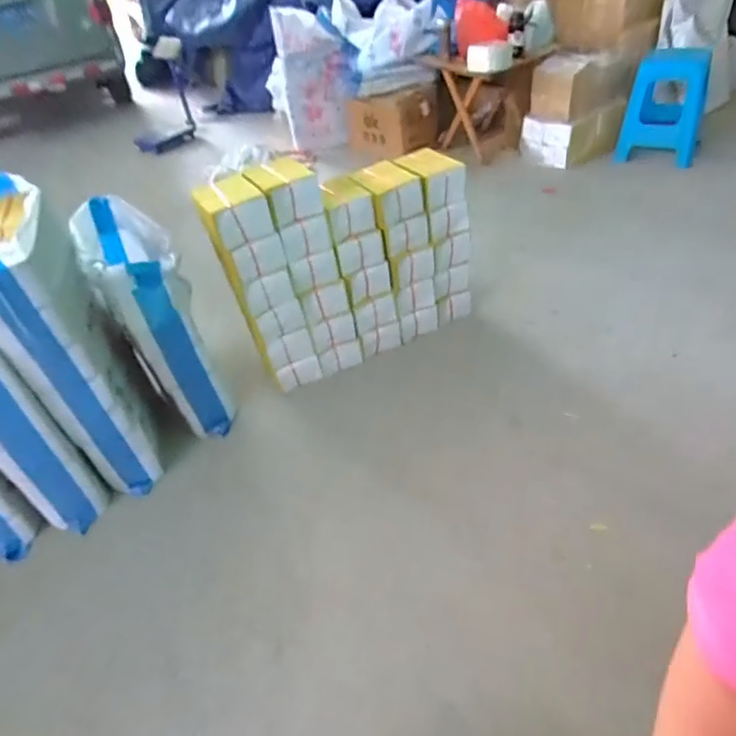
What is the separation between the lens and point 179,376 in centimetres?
156.6

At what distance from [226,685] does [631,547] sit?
3.171ft

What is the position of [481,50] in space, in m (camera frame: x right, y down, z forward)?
(0.508, -1.427, 2.429)

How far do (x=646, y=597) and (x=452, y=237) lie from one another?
116.7 centimetres

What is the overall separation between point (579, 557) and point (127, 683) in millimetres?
1052

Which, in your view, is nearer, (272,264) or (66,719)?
(66,719)

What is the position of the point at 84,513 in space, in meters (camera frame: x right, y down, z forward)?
(-0.788, 0.404, 1.501)

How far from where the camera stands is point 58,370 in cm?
127.5

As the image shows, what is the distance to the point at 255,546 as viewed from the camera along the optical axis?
136.2 centimetres

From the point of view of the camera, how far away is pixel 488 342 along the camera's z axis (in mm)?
1991

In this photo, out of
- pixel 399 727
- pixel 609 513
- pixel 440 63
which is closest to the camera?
pixel 399 727

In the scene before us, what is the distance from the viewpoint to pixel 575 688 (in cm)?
111.6

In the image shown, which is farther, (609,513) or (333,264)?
(333,264)

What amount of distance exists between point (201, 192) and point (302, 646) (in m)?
1.117

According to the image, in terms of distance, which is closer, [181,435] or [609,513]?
[609,513]

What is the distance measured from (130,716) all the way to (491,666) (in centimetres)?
76.2

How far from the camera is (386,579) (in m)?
1.315

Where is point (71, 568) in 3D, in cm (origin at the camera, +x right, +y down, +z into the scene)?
(-76.5, 51.8, 139.6)

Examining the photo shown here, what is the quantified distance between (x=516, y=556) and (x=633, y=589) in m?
0.262

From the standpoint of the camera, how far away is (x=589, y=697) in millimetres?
1098

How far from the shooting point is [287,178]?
1455 mm

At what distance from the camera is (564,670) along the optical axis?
1.147 metres

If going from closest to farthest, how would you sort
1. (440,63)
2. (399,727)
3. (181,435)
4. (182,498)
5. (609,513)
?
(399,727), (609,513), (182,498), (181,435), (440,63)
